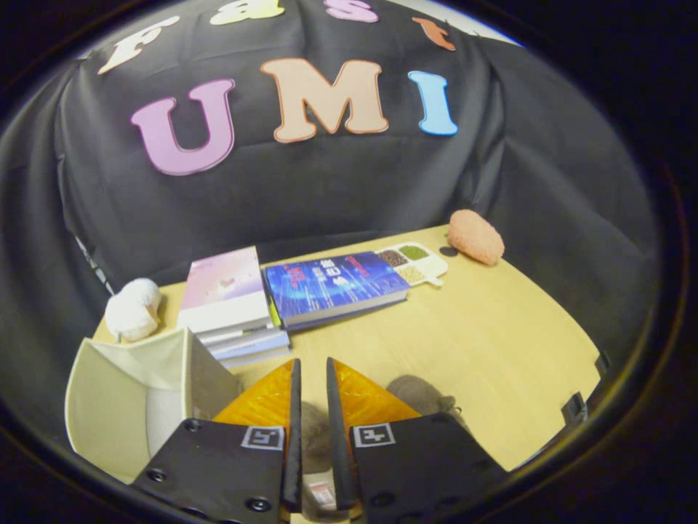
### camera distance: the pale wooden table near (497, 342) less than point (499, 215)?
a. No
b. Yes
b

### Next, the distance between the blue-covered book near (334, 287) and the pale wooden table near (497, 342).
a. 17.2 centimetres
b. 34.8 centimetres
b

### So how far away from us is the blue-covered book near (334, 287) in this picture?
a. 66.9 centimetres
b. 19.7 centimetres
c. 29.6 centimetres
d. 44.5 centimetres
d

